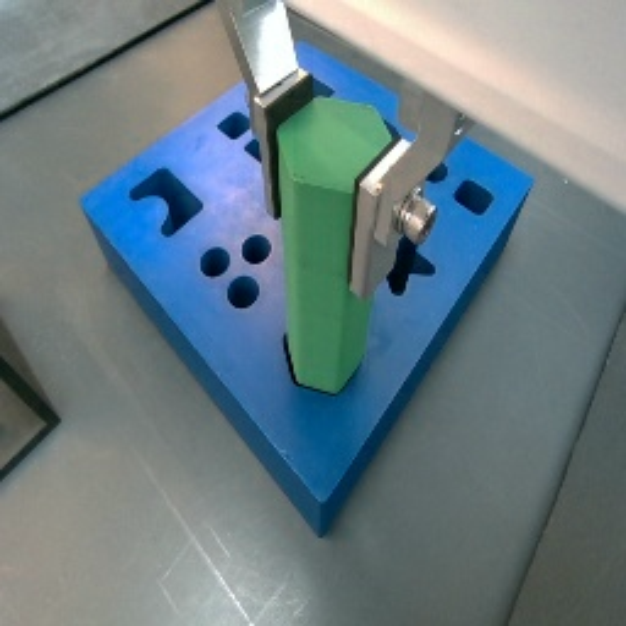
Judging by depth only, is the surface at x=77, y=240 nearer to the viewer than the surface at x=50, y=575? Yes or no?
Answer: no
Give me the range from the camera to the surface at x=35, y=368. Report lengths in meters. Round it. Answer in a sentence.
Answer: The distance between the lens and the surface at x=35, y=368 is 0.26 m.
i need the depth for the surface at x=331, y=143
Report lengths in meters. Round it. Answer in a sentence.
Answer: The surface at x=331, y=143 appears at a camera distance of 0.13 m.
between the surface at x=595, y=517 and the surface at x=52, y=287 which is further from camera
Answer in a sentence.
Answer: Between the surface at x=595, y=517 and the surface at x=52, y=287, the more distant from the lens is the surface at x=52, y=287.
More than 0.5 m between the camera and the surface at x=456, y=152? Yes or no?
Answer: no
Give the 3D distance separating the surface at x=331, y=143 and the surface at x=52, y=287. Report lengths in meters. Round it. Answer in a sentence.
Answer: A string stretched from the surface at x=331, y=143 to the surface at x=52, y=287 would measure 0.27 m.
